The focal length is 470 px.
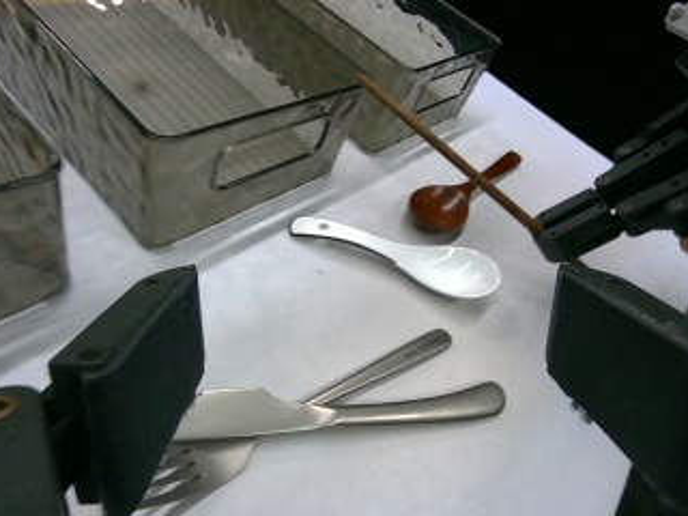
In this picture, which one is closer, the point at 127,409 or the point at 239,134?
the point at 127,409

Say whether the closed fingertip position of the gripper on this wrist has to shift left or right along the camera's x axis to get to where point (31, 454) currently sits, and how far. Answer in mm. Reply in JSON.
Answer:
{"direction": "left", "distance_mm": 44}

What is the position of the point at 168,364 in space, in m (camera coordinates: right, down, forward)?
(-0.031, 0.019, 0.082)

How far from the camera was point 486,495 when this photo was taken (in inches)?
8.90

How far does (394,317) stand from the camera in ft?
0.907

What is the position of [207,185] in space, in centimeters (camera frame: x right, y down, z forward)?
(-7.0, -3.7, 23.8)

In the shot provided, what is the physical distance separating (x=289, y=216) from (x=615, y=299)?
0.237 meters

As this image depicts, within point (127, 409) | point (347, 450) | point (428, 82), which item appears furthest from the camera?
point (428, 82)

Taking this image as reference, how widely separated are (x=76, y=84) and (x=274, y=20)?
0.499ft

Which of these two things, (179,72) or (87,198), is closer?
(87,198)

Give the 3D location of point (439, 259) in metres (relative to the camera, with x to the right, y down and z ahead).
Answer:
(0.062, 0.001, 0.302)

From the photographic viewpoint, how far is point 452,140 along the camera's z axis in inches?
16.89

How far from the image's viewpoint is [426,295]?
0.971 ft

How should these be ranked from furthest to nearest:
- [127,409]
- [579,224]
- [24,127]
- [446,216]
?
[446,216] → [579,224] → [24,127] → [127,409]

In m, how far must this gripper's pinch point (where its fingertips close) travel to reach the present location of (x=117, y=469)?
0.066

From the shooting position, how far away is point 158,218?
23.1 centimetres

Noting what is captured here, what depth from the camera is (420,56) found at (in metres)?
0.464

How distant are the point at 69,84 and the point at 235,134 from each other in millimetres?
84

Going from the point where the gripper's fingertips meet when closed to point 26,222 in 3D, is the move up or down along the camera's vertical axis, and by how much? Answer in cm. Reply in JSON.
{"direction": "up", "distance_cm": 2.1}

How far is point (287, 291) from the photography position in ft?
0.860

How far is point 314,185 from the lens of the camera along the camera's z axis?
326 millimetres

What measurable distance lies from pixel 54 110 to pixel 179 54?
146 mm

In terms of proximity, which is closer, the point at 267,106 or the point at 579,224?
the point at 579,224

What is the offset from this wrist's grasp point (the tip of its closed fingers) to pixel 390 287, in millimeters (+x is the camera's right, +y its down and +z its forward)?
(20, 10, 177)

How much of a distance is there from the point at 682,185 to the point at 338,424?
20.1 centimetres

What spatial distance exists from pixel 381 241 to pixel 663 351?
0.226 meters

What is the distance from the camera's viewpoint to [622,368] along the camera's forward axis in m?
0.078
